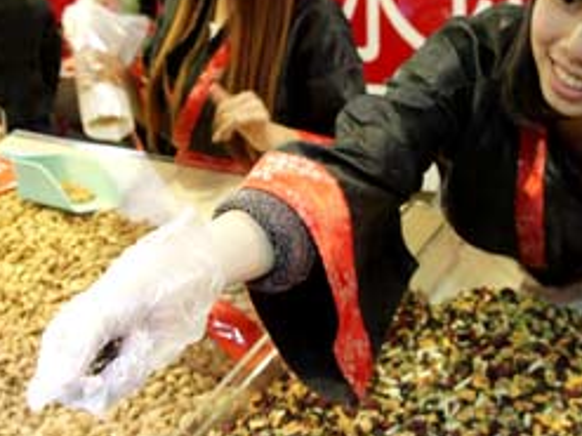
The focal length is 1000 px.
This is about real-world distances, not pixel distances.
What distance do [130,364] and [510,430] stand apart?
0.50m

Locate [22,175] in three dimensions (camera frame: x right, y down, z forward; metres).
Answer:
(-0.51, -0.08, 1.92)

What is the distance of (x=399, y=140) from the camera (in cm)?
119

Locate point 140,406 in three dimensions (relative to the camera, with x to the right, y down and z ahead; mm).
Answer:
(-198, 248, 1336)

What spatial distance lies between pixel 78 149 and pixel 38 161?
137mm

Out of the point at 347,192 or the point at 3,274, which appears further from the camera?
the point at 3,274

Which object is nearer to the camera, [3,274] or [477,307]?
[477,307]

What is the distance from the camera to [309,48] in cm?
191

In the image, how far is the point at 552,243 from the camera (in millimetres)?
1307

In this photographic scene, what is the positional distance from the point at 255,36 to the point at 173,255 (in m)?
1.01

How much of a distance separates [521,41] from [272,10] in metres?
0.78

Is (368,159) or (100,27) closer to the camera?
(368,159)

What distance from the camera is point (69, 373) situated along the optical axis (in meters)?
0.84

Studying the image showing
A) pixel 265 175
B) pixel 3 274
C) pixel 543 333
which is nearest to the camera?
pixel 265 175

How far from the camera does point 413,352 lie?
131 centimetres

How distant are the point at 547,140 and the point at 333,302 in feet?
1.16

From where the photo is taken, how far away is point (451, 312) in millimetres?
1375

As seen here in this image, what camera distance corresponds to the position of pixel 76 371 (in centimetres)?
84

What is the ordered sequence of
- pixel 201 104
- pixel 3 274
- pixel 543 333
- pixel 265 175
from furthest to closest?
pixel 201 104, pixel 3 274, pixel 543 333, pixel 265 175

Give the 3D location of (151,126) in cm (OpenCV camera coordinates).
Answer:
(-30, -20, 218)

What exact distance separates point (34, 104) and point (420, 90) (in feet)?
7.18

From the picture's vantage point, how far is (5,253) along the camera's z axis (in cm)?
175

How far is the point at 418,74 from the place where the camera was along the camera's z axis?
1264 mm
